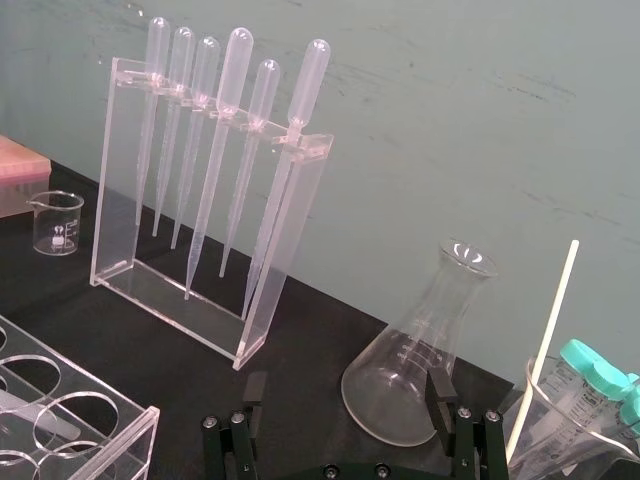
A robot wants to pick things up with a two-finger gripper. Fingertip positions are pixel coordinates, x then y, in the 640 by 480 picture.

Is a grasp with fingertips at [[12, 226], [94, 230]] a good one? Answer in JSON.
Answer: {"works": true}

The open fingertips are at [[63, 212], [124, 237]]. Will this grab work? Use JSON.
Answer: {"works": false, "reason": "slips"}

